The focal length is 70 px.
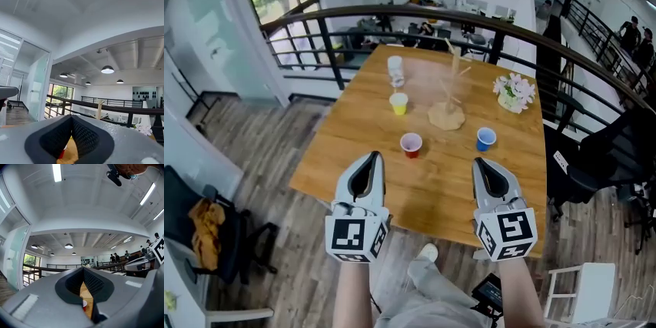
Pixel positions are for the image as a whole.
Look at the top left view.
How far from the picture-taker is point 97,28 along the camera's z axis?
4.510 ft

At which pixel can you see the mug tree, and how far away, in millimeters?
[100, 107], 435 millimeters

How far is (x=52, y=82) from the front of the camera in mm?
5338

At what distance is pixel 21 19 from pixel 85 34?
1.939 metres

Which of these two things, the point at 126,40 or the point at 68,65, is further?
the point at 68,65

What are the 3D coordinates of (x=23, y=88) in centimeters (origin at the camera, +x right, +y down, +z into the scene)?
(-354.5, 44.4, 356.8)

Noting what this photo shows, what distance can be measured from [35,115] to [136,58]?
583.6 cm

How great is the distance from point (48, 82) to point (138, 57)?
5.319 meters

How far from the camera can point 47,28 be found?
76.17 inches

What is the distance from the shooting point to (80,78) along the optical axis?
5491 mm

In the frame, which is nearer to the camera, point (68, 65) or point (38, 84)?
point (38, 84)

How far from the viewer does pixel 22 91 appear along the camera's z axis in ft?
11.652

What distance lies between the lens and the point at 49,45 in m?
2.043

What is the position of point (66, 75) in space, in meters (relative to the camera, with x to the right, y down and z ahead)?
(-0.955, -0.392, 4.427)

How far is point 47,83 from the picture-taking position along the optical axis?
78.70 inches

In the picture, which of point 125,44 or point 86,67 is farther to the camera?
point 86,67

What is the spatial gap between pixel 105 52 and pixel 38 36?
344.4 centimetres

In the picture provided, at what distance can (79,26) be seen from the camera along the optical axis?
1774 mm
